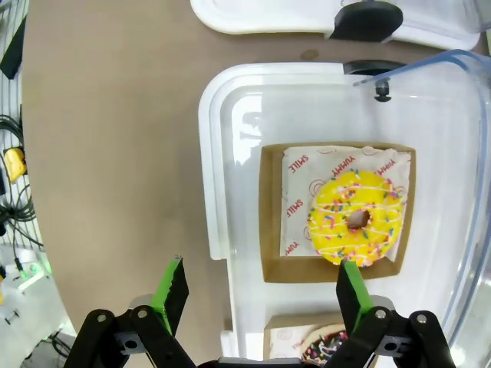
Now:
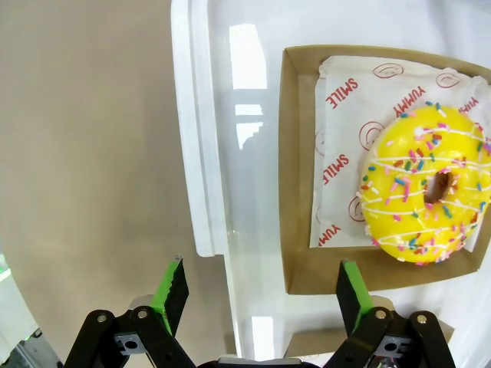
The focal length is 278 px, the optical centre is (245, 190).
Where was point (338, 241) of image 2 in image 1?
[298, 252]
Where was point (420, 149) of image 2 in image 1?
[340, 199]
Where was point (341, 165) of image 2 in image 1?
[298, 206]
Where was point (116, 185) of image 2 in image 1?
[157, 213]
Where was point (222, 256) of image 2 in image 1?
[225, 260]
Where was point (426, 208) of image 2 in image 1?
[349, 232]
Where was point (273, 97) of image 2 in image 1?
[257, 166]
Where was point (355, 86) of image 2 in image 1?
[306, 159]
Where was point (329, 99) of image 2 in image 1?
[290, 167]
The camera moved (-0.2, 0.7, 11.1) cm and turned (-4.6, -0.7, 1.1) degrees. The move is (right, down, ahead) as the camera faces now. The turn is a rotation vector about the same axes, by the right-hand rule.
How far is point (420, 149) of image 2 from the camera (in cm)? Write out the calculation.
Match in image 1: (340, 199)
Lens distortion: too large to triangulate
Estimated depth ≈ 11.7 cm
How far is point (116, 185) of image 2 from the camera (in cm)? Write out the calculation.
Match in image 1: (157, 213)
Lens distortion: too large to triangulate
Estimated depth ≈ 18.0 cm
